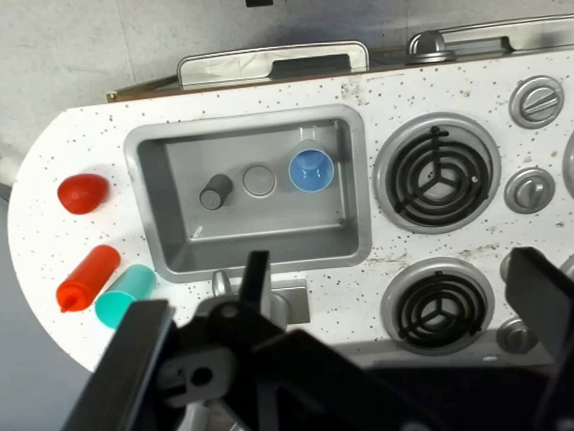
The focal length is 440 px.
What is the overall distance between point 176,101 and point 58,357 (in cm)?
42.4

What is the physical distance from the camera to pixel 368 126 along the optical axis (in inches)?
17.46

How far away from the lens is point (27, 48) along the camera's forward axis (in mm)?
969

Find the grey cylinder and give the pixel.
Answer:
(216, 191)

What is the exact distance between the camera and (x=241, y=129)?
1.496 ft

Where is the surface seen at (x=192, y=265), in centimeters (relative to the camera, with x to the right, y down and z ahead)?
(-11.1, 5.9, 52.4)

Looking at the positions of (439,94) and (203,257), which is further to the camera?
(203,257)

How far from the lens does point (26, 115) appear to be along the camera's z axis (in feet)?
3.35

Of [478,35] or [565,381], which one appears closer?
[565,381]

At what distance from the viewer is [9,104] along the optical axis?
101.4 cm

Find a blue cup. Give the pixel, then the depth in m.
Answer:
(311, 169), 0.466 m

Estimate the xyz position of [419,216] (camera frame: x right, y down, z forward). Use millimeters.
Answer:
(142, 1, 460)

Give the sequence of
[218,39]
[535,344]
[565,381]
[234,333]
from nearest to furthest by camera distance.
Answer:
[565,381] → [234,333] → [535,344] → [218,39]

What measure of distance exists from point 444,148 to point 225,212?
10.79 inches

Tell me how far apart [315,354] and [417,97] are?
0.39 meters

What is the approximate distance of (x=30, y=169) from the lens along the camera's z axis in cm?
49.3

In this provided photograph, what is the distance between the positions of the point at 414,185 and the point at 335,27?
1.976 feet

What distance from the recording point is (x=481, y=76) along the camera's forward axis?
1.370 ft

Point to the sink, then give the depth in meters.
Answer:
[251,218], 0.558 meters

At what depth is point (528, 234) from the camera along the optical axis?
470 millimetres
